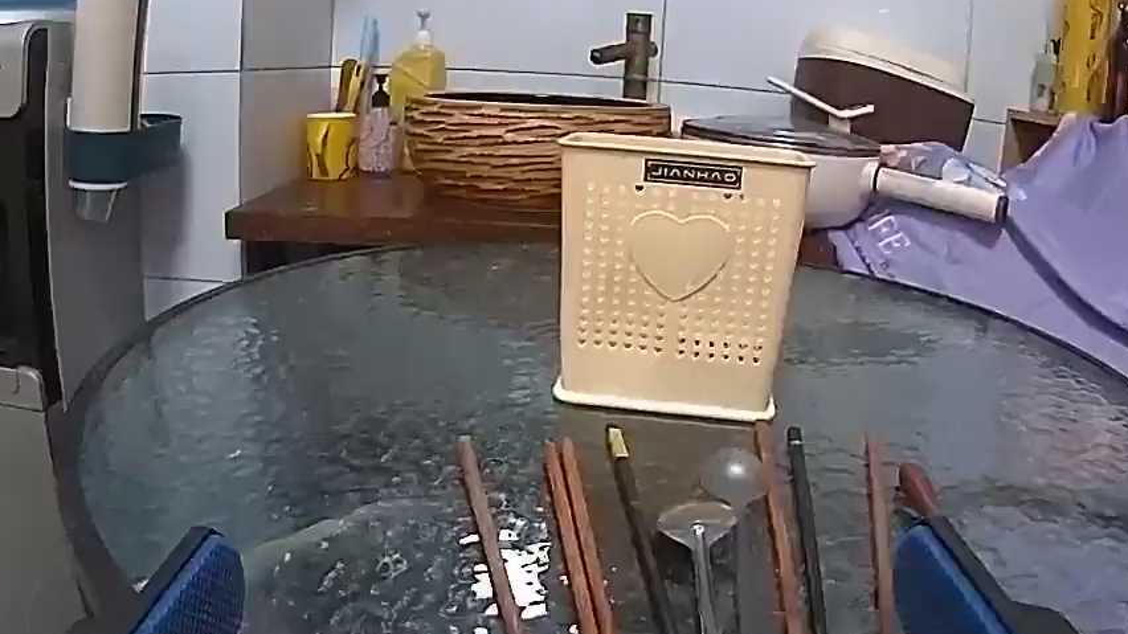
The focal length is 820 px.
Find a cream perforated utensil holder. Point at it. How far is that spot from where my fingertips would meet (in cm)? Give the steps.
Where the fingertips would meet: at (568, 506), depth ≈ 13.1 cm
Cream perforated utensil holder: at (678, 256), depth ≈ 45.0 cm
Ahead = object depth − fingertip depth = 45.0 − 13.1 = 31.9 cm
Right of the fingertips ≈ 6.1 cm
Down from the fingertips ≈ -5.6 cm
Distance = √(ahead² + right² + down²) = √(31.9² + 6.1² + (-5.6)²) = 33.0 cm
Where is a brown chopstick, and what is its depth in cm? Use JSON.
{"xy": [465, 453], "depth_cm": 41.6}
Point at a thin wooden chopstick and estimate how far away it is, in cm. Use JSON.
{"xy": [568, 453], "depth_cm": 40.9}
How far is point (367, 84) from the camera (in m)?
1.340
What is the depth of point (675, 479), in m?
0.406
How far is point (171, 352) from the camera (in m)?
0.518
